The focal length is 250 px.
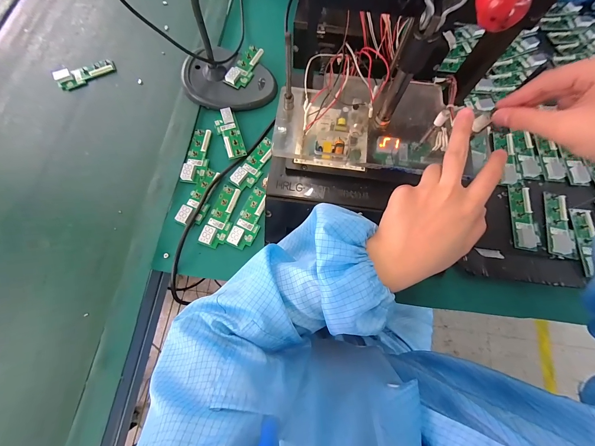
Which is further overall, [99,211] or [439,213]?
[99,211]

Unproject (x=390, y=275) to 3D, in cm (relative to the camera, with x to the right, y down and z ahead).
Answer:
(8.1, 4.6, 21.9)

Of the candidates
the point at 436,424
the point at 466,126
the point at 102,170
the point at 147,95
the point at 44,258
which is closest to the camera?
the point at 436,424

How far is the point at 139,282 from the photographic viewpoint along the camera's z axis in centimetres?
34.8

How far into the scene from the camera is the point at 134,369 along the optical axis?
1.137 feet

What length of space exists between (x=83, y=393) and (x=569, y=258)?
0.674 metres

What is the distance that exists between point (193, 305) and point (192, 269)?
10.1cm

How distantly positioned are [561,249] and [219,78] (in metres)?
0.601

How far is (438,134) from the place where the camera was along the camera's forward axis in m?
0.289

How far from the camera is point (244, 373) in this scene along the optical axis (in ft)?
0.692

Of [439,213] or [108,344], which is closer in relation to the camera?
[439,213]

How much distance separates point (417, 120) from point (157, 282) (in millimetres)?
420

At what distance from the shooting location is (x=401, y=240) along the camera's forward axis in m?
0.221

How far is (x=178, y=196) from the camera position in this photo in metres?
0.395

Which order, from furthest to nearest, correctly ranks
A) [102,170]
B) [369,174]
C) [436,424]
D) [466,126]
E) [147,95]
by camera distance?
[147,95] > [102,170] > [369,174] > [466,126] > [436,424]

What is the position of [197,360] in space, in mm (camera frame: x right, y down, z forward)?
(-89, 123, 226)

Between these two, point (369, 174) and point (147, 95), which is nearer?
point (369, 174)

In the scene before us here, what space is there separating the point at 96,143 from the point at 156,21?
29.1cm

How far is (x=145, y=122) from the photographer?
435 millimetres

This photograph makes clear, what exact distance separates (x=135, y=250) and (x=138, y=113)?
24.7cm

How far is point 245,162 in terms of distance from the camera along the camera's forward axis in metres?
0.415

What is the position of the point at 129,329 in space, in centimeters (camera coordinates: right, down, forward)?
(-22.2, 14.1, 33.3)

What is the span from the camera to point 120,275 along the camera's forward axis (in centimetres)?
35.4
